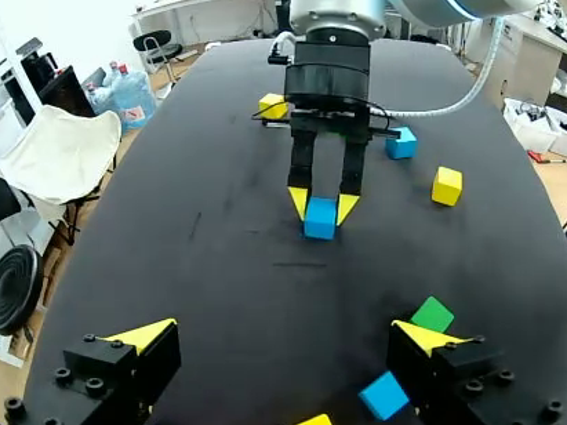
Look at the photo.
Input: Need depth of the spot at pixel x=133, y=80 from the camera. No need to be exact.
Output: 1678 mm
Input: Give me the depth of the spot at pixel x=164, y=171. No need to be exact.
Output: 397 mm
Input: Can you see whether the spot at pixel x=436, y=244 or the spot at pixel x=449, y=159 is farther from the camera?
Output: the spot at pixel x=449, y=159
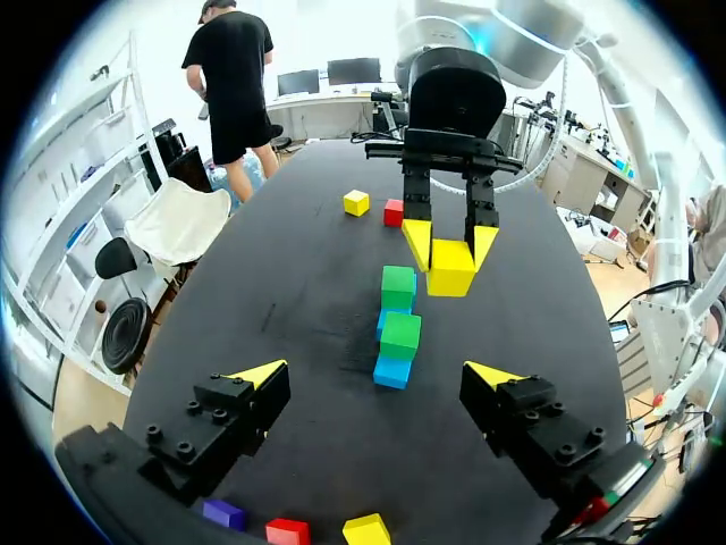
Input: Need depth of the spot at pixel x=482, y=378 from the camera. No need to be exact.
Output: 81 mm
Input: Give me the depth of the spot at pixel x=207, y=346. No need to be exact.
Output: 236 mm
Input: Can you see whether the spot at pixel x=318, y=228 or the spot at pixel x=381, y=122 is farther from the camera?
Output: the spot at pixel x=381, y=122
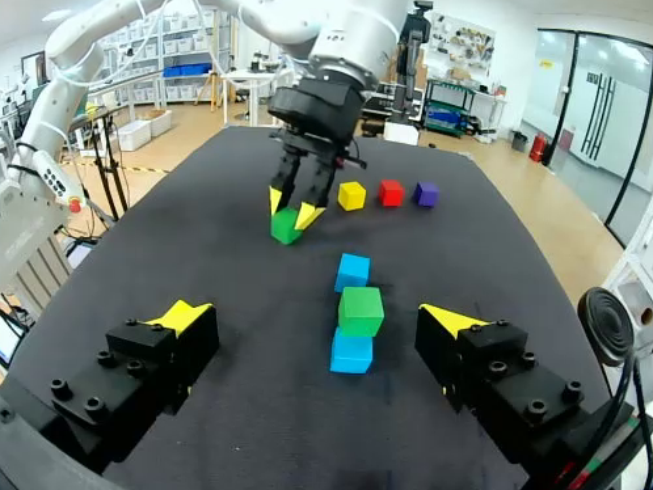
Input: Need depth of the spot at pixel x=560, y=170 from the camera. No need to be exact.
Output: 2994 mm
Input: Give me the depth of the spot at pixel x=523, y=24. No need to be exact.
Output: 2597 mm
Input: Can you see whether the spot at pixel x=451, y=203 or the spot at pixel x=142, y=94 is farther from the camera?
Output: the spot at pixel x=142, y=94
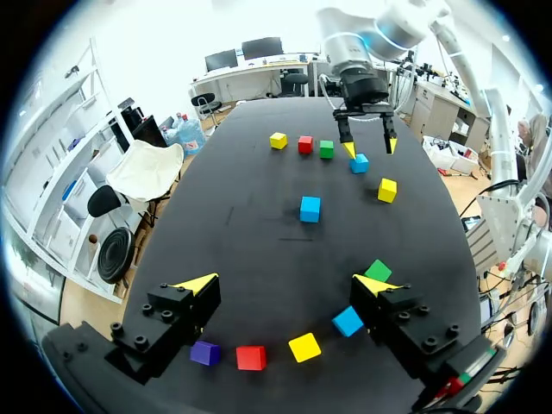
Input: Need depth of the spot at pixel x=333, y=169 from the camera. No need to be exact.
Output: 378 mm
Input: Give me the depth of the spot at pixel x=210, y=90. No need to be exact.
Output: 2602 mm
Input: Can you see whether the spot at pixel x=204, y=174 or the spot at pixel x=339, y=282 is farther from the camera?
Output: the spot at pixel x=204, y=174
